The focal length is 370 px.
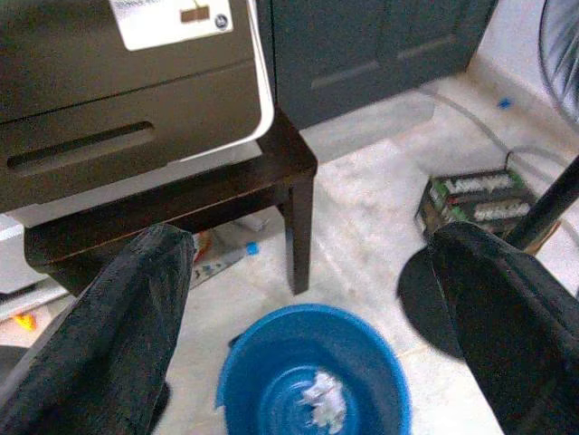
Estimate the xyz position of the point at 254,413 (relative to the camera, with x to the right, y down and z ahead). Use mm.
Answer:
(-57, 345, 638)

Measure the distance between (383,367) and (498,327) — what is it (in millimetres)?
534

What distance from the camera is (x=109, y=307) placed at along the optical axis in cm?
6.4

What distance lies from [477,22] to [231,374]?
1.210 meters

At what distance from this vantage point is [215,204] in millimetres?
470

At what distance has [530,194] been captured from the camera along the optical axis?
0.803m

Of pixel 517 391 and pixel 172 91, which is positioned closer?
pixel 517 391

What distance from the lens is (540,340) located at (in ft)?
0.206

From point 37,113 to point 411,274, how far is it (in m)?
0.760

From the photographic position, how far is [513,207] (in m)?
0.785

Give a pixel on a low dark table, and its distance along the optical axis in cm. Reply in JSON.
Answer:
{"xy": [299, 173], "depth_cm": 50.2}

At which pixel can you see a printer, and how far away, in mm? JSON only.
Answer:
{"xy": [109, 91], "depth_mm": 326}

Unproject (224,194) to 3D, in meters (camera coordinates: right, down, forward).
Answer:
(-0.081, -0.024, 0.476)

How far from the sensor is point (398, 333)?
0.779m

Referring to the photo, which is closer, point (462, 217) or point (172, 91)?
point (172, 91)

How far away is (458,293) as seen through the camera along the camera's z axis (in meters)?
0.089

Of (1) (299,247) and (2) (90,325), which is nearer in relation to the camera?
(2) (90,325)

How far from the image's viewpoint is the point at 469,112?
3.776 ft

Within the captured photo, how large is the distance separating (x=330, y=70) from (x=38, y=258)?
0.848m

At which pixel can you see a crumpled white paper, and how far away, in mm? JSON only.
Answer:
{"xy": [321, 401], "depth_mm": 702}
